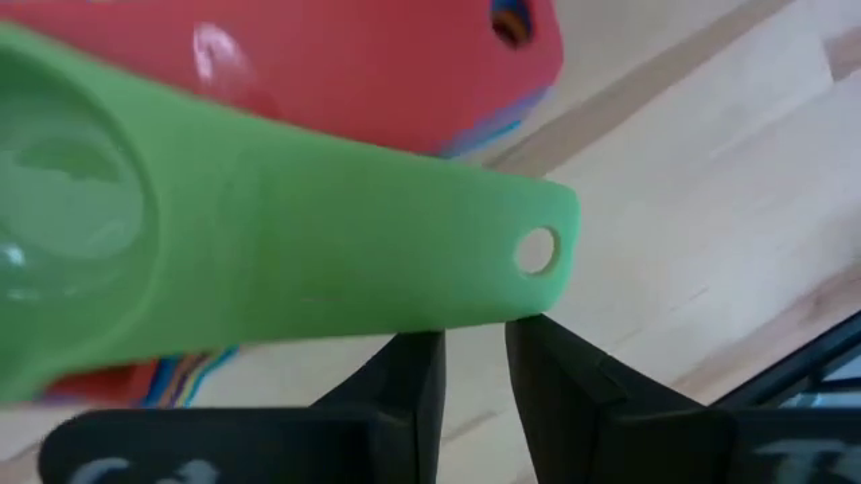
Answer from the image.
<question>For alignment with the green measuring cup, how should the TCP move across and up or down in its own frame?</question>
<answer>48 millimeters left, 33 millimeters up</answer>
